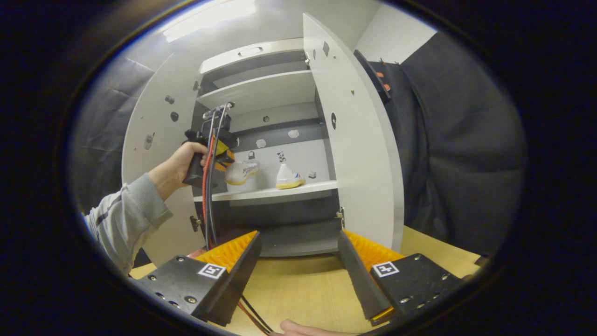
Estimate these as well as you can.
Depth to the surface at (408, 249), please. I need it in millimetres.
369 millimetres

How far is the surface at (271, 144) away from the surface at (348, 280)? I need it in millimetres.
677 millimetres

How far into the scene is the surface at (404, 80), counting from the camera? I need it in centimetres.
73.6 centimetres

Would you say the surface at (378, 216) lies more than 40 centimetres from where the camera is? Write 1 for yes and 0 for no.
0

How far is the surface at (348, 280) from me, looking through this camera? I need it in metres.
0.296 metres

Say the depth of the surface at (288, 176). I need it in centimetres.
41.1 centimetres

